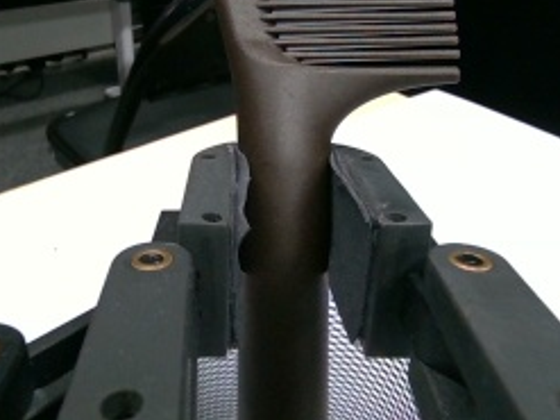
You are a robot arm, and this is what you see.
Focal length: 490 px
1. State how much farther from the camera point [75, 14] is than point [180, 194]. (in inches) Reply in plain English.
By about 43.6 inches.
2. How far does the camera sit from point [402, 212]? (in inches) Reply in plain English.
Point [402, 212] sits about 3.3 inches away.
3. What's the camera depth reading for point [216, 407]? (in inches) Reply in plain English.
It's roughly 7.4 inches from the lens.
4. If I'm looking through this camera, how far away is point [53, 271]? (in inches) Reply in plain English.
10.1 inches, roughly.
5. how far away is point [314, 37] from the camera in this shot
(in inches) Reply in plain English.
That's 4.1 inches.
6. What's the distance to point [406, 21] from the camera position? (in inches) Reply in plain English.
About 4.2 inches from the camera.
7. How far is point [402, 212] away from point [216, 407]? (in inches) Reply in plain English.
They're about 5.3 inches apart.
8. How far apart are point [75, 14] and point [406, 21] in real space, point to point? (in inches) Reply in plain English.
About 61.9 inches apart.
